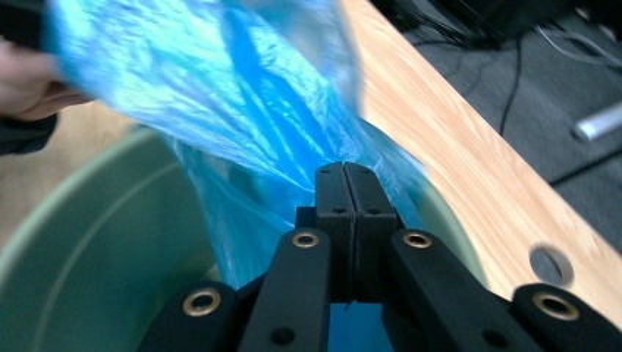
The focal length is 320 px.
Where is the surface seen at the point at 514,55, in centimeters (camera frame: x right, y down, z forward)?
(99.3, -58.9, 154.2)

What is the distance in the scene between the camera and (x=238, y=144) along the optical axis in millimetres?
130

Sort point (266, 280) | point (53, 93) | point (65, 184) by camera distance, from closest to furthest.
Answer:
1. point (266, 280)
2. point (65, 184)
3. point (53, 93)

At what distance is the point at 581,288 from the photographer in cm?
35.4

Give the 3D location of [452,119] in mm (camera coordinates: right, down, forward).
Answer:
(206, -82, 461)

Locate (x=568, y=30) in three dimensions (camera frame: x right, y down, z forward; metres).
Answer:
(1.361, -0.769, 1.671)

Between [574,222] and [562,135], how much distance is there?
3.879ft

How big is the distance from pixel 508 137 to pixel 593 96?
0.559m

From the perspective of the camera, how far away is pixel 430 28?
5.116ft

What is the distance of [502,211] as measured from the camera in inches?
15.47

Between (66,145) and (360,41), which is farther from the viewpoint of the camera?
(360,41)

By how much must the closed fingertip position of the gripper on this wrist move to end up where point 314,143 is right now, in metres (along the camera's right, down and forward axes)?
(-0.007, -0.021, 0.028)

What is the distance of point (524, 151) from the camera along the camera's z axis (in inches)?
49.13

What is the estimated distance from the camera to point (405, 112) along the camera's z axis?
0.460 metres

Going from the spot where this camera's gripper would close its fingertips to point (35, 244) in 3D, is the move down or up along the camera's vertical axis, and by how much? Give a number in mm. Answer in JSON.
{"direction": "down", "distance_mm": 25}

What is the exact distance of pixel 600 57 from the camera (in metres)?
1.581

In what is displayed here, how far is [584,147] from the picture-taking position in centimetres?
128.6

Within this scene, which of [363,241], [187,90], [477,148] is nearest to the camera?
[363,241]

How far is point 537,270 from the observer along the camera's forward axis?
0.361 meters

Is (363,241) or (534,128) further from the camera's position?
(534,128)

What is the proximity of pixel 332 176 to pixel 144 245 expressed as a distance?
0.557 feet

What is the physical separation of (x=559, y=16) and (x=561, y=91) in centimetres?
55.3

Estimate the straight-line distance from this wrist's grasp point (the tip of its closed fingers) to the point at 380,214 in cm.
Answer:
3.3

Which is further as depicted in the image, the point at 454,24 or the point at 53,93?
the point at 454,24

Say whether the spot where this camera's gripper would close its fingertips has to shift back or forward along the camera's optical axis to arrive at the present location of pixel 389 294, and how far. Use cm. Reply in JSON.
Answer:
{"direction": "back", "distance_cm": 3.5}

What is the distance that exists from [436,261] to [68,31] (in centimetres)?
16.7

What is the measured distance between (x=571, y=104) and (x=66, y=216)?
5.973 ft
